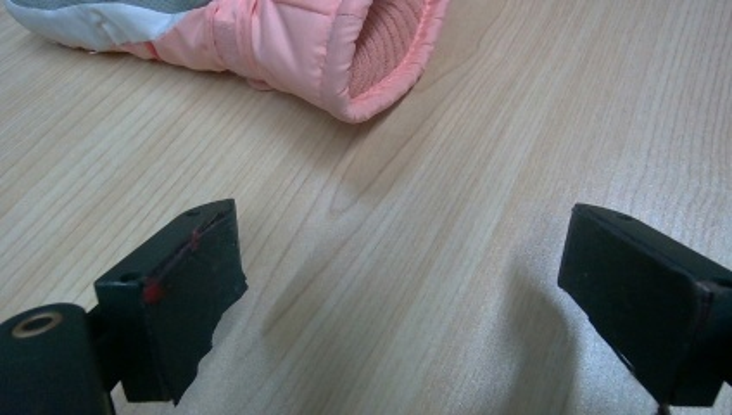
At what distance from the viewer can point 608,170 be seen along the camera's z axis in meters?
0.120

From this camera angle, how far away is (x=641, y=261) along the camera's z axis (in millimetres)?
68

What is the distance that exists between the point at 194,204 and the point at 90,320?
0.072 metres

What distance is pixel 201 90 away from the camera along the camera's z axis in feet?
0.513

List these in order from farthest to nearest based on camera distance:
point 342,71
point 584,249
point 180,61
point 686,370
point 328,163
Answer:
point 180,61 → point 328,163 → point 342,71 → point 584,249 → point 686,370

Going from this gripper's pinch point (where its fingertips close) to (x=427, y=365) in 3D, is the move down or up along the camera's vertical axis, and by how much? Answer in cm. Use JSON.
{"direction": "down", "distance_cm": 3.4}

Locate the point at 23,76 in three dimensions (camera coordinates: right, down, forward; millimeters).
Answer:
(-159, -61, 173)

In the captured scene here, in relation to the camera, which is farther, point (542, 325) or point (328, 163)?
point (328, 163)

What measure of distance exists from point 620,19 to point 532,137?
0.074m

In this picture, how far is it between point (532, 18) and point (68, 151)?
0.198m

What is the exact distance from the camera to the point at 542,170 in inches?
4.81

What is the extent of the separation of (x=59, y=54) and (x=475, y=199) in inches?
8.03

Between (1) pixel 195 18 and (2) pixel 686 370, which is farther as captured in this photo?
(1) pixel 195 18

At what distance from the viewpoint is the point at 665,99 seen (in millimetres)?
131

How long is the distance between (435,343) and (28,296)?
0.128 meters

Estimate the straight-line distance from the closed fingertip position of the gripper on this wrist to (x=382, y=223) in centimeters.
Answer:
0.7

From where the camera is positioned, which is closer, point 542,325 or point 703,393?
point 703,393

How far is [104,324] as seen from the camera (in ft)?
0.205

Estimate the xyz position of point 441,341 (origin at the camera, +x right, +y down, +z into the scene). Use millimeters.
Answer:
(20, 36, 101)

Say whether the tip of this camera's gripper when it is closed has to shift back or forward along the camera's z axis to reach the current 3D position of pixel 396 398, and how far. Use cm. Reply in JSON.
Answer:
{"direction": "back", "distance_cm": 1.8}

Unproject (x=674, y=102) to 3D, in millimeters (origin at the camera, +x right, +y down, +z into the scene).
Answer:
(107, -37, 130)

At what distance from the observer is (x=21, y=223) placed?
13.3 centimetres

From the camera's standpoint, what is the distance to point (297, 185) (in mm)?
129

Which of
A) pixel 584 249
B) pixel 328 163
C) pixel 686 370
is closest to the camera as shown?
pixel 686 370

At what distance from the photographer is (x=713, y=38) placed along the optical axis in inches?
5.58

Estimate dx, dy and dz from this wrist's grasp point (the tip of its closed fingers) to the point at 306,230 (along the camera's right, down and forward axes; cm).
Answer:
(-2.9, 0.0, 0.7)

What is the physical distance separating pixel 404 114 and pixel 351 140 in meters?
0.022
